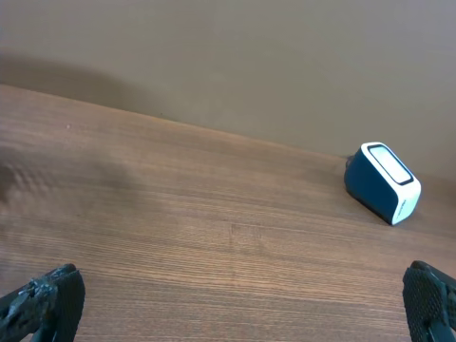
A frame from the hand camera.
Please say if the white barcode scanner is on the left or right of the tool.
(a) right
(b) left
a
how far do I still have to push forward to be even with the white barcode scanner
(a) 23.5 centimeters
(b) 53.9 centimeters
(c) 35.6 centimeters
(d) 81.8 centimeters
c
